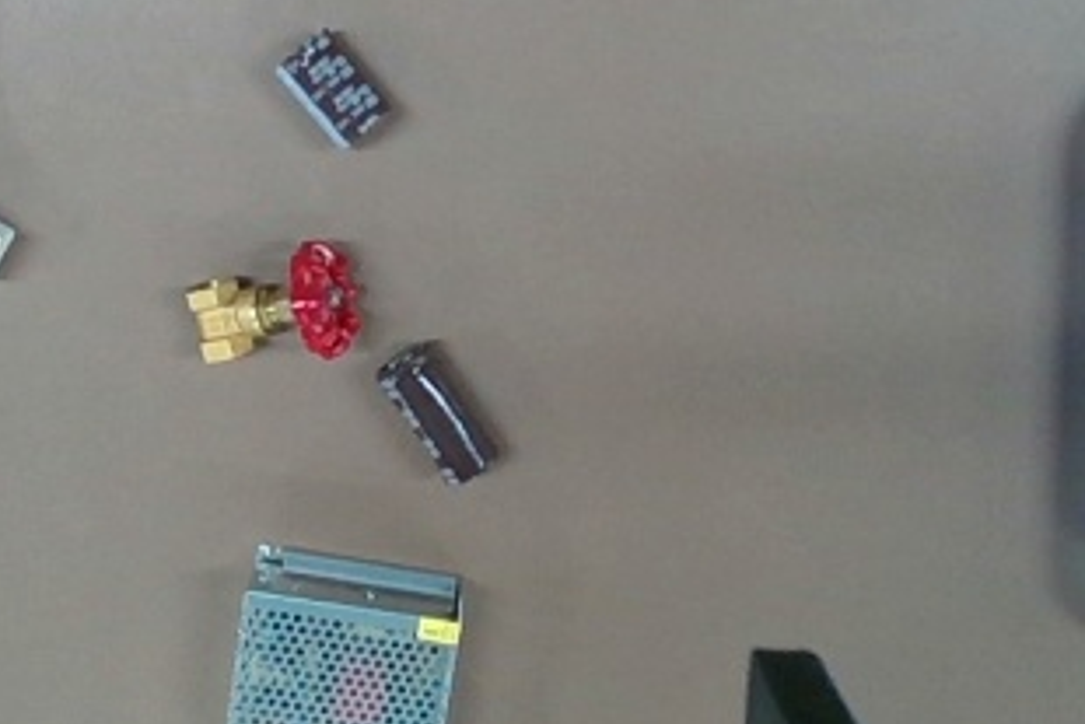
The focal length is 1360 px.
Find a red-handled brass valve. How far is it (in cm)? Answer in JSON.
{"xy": [236, 316], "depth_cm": 60.4}
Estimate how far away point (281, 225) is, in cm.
62.2
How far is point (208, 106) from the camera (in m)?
0.615
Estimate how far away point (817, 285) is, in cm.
62.1
